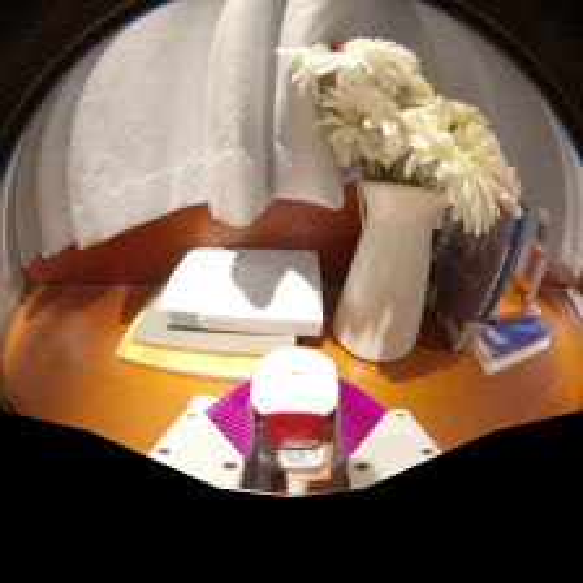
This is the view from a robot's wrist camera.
Identify whichever of the point at (121, 339) and the point at (412, 253) lies farther from the camera.
Out of the point at (121, 339) and the point at (412, 253), the one further from the camera is the point at (121, 339).
Would the point at (214, 370) be more than 43 cm from the camera in this shot?
no
Along the viewing direction, how far away is the point at (173, 378)? Roughly is fine.
The z-distance from the camera to the point at (173, 378) is 26 cm.
What's the difference between how far the point at (134, 425) is and how far the point at (412, 141) is from the camera? Roughly is fine.
From the viewpoint, the point at (134, 425) is farther than the point at (412, 141) by approximately 10 cm.
If I'm looking through this camera, how far away is the point at (170, 206)? Roughly is fine.
The point at (170, 206) sits 29 cm from the camera.
Measure the straight-line distance from the point at (412, 253) to the point at (170, 206). Roughly is fine.
The estimated distance from the point at (170, 206) to the point at (412, 253) is 33 cm.
